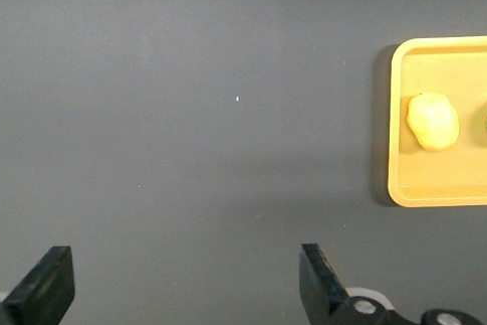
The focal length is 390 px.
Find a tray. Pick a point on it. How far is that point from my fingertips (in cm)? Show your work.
Where the fingertips would meet: at (187, 270), depth ~ 16.4 cm
Tray: at (477, 70), depth ~ 61.2 cm
Forward = object depth - fingertip depth = 61.2 - 16.4 = 44.8 cm
Right of the fingertips ~ 43.2 cm
Down from the fingertips ~ -14.5 cm
Distance = sqrt(forward**2 + right**2 + down**2) = sqrt(44.8**2 + 43.2**2 + (-14.5)**2) = 63.9 cm
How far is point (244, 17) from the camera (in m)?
0.611
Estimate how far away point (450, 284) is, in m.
0.666
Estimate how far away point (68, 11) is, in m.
0.616
